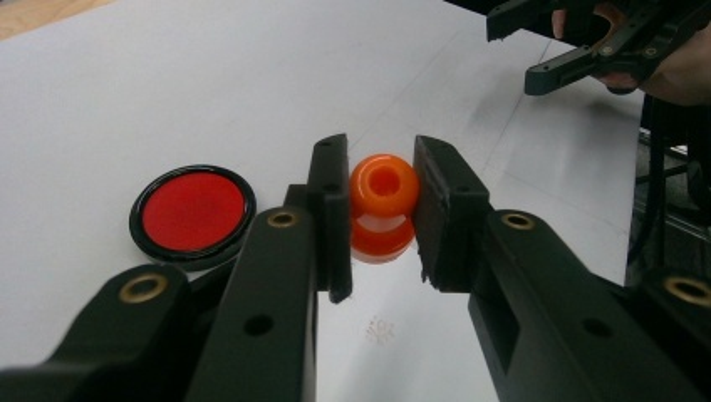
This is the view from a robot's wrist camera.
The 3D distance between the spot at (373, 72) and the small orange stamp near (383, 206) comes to 264mm.
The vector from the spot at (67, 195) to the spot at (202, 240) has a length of 96mm.
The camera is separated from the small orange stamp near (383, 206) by 100mm.
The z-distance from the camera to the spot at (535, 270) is 62mm.
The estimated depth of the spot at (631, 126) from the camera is 333mm.
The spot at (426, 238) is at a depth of 95mm.
